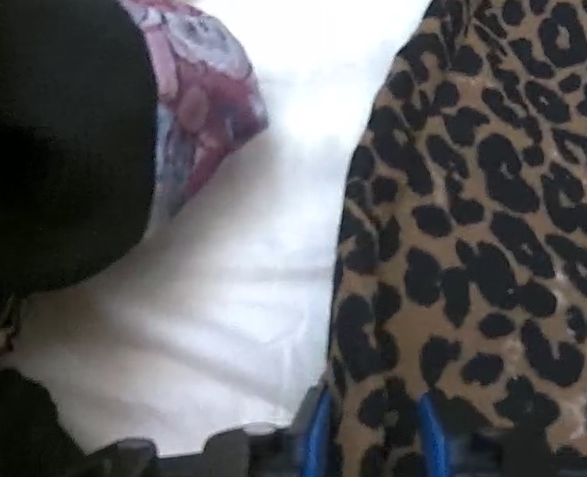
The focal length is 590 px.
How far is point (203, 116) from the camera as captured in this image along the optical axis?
151 millimetres

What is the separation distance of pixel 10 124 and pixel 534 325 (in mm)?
163

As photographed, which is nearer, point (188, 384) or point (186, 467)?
point (186, 467)

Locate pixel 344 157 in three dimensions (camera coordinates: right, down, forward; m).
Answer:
(0.019, -0.031, 0.216)

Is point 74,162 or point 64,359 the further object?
point 64,359

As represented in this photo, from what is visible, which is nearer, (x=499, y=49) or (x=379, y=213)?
(x=379, y=213)

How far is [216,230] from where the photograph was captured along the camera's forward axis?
194 mm

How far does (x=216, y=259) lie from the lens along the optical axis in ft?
0.62

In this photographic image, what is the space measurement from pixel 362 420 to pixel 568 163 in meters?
0.14

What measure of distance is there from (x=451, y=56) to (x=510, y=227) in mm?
79

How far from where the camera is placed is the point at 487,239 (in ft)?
0.63

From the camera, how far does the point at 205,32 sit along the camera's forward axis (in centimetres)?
16.2

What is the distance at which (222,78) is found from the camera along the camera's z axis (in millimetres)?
157

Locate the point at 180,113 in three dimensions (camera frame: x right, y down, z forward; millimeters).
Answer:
(-29, -32, 143)

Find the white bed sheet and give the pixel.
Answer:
(256, 45)

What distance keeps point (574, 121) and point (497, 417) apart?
140mm

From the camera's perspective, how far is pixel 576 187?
207mm

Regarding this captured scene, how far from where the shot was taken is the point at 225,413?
17.3 cm
